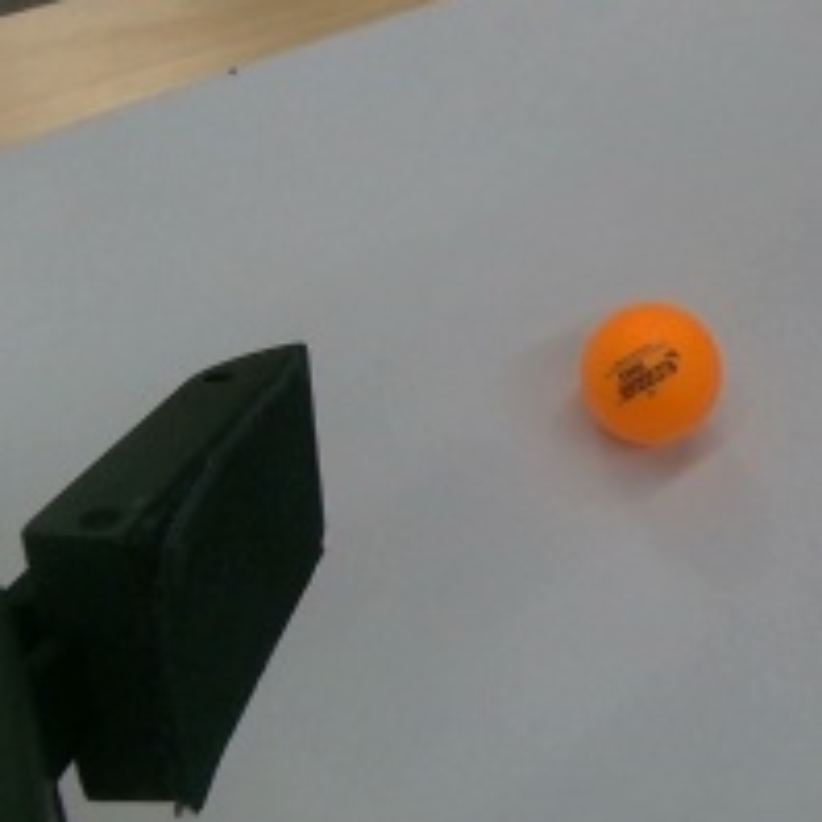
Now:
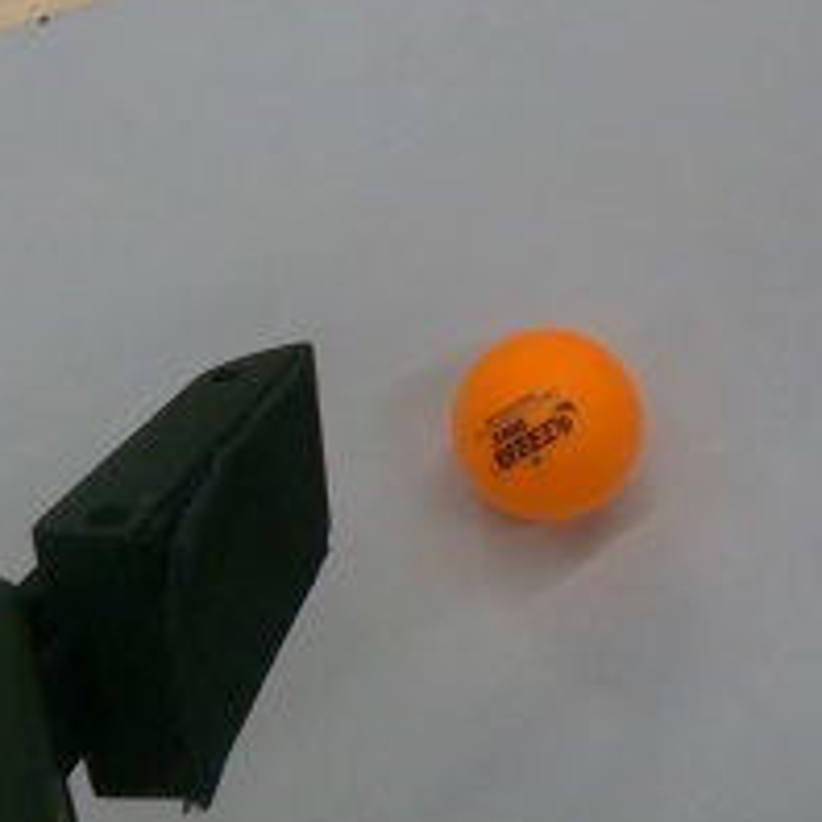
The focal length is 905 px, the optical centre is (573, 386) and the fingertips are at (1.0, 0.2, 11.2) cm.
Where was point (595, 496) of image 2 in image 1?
[685, 428]
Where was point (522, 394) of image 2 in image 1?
[641, 345]
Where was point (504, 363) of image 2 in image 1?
[625, 323]
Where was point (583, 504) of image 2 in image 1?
[675, 434]
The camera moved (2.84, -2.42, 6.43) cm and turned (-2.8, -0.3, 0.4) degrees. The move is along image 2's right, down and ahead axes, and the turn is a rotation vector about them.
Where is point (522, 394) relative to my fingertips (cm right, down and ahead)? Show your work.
In image 1: (641, 345)
Lens distortion: small
With the camera's turn undone = (641, 345) rotated by (2.8, 0.3, -0.4) degrees = (646, 300)
Parallax in x = 646 − 522 = 124 px
Pixels from centre = 646 − 573 = 73 px
Depth = (focal length × move right − pixels from centre × move ahead) / parallax = (905 × 2.84 − 73 × 6.43) / 124 = (2570.2 − 469.39) / 124 = 2100.81 / 124 = 16.9 cm
Right of the camera = (x − centre x) × depth / focal length = (522 − 573) × 16.9 / 905 = -1.0 cm
Down from the camera = (y − centre y) × depth / focal length = (394 − 386) × 16.9 / 905 = 0.1 cm
From the fingertips = (right, down, depth) − fingertips = (-1.0, 0.1, 16.9) − (1.0, 0.2, 11.2) = (-2.0, -0.1, 5.7) cm
Is that point where the fingertips would close? no
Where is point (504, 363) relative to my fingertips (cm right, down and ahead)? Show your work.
In image 1: (625, 323)
Lens distortion: small
With the camera's turn undone = (625, 323) rotated by (2.8, 0.3, -0.4) degrees = (629, 278)
Parallax in x = 629 − 504 = 125 px
Pixels from centre = 629 − 573 = 56 px
Depth = (focal length × move right − pixels from centre × move ahead) / parallax = (905 × 2.84 − 56 × 6.43) / 125 = (2570.2 − 360.08) / 125 = 2210.12 / 125 = 17.7 cm
Right of the camera = (x − centre x) × depth / focal length = (504 − 573) × 17.7 / 905 = -1.3 cm
Down from the camera = (y − centre y) × depth / focal length = (363 − 386) × 17.7 / 905 = -0.4 cm
From the fingertips = (right, down, depth) − fingertips = (-1.3, -0.4, 17.7) − (1.0, 0.2, 11.2) = (-2.3, -0.6, 6.5) cm
Is that point where the fingertips would close? no
